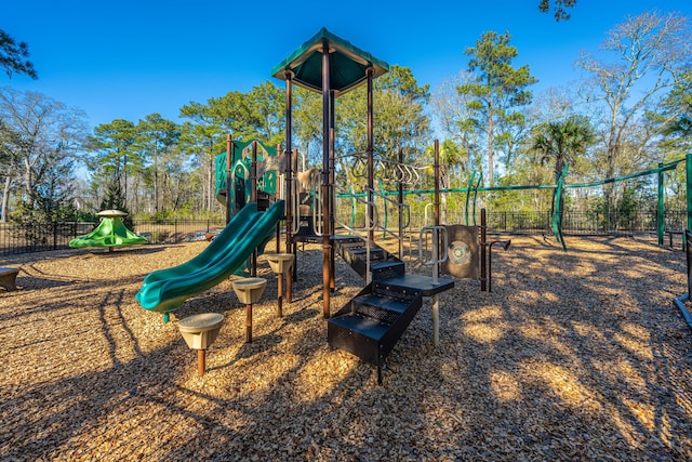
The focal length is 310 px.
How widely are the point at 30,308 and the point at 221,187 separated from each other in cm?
401

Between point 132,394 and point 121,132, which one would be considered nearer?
point 132,394

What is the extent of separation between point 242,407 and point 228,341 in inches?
53.4

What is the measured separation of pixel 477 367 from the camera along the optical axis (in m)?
3.08

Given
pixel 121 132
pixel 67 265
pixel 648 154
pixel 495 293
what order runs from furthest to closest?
1. pixel 121 132
2. pixel 648 154
3. pixel 67 265
4. pixel 495 293

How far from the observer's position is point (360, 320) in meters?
3.29

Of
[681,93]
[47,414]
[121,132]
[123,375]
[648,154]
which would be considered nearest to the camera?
[47,414]

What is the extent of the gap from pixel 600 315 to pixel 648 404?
2.17 meters

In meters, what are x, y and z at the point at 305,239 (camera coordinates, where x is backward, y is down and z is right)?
(-5.17, 0.14, -0.67)

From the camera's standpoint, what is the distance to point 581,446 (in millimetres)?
2045

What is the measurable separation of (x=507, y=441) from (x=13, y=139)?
107ft

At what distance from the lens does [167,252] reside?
11.1m

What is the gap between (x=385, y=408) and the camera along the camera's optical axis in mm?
2479

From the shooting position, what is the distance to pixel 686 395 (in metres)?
2.56

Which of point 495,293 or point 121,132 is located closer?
point 495,293

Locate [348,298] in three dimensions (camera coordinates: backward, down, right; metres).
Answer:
(-5.32, 1.14, 0.05)

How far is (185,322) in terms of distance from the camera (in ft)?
9.18

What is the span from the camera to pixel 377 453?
6.62ft

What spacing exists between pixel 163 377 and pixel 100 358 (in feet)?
3.25

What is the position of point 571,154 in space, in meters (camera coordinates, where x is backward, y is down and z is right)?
(-17.59, -4.33, 12.73)

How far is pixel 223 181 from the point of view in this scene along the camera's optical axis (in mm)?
7500

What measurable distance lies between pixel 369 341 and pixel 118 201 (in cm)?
1718

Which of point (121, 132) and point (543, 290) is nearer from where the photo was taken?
point (543, 290)
